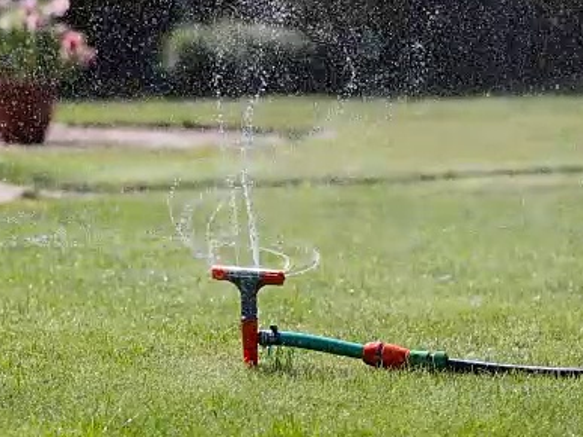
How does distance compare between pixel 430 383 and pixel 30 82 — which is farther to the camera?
pixel 30 82

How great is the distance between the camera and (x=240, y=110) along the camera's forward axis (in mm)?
13293

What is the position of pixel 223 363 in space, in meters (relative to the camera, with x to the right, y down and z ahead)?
(-0.17, 0.37, 4.43)

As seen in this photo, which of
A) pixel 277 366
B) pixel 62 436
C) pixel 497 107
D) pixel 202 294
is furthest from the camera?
pixel 497 107

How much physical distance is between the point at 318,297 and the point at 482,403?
1534 millimetres

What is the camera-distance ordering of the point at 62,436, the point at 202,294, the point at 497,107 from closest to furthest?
the point at 62,436
the point at 202,294
the point at 497,107

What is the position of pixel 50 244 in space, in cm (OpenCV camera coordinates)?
(-89, 10, 649)

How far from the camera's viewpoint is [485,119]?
1205 centimetres

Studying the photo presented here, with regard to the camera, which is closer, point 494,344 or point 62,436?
point 62,436

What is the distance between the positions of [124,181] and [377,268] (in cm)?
276

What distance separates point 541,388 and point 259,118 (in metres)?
7.76

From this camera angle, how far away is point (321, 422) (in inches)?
150

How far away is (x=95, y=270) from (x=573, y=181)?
11.5 ft

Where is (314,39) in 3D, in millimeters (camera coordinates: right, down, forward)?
(189, -1488, 14572)

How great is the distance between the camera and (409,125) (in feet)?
38.1

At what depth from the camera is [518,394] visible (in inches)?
160

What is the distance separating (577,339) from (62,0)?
652 cm

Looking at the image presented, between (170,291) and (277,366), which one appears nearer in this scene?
(277,366)

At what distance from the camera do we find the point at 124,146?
33.1 ft

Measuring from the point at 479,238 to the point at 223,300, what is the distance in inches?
64.9

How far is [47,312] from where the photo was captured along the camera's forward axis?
514 centimetres

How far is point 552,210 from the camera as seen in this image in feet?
24.9

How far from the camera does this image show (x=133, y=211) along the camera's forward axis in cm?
745
